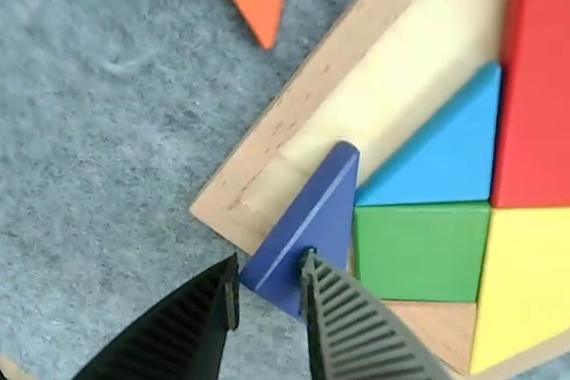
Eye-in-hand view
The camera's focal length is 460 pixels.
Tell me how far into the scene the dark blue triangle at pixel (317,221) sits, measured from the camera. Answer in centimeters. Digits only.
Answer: 12.2
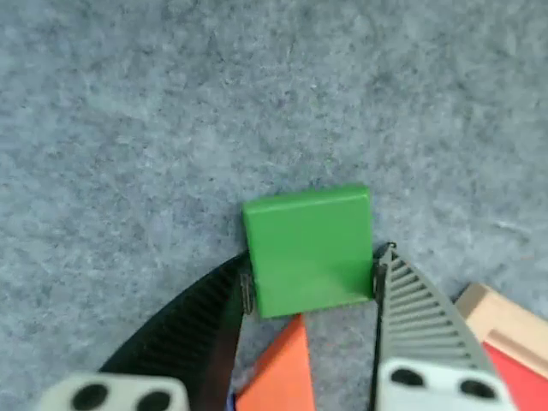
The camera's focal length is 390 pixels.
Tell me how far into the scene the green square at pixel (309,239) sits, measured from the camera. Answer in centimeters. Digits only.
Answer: 10.9
